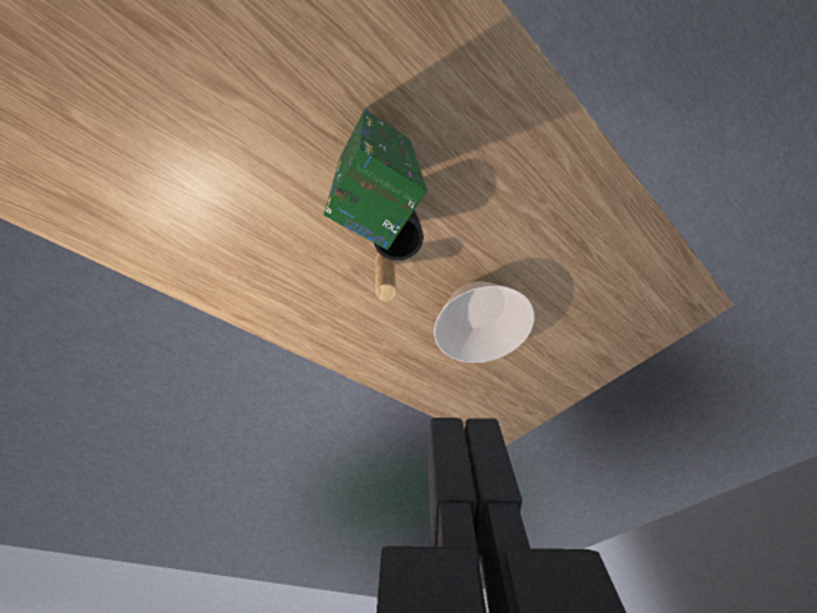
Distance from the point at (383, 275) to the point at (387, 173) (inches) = 7.1
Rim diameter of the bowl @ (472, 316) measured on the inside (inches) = 5.4
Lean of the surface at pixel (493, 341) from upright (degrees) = 28
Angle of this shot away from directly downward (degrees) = 38
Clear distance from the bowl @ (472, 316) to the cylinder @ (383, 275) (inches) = 3.0
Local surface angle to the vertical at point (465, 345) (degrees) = 28
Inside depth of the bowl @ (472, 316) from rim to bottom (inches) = 1.9
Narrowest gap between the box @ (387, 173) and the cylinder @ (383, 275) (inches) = 3.4
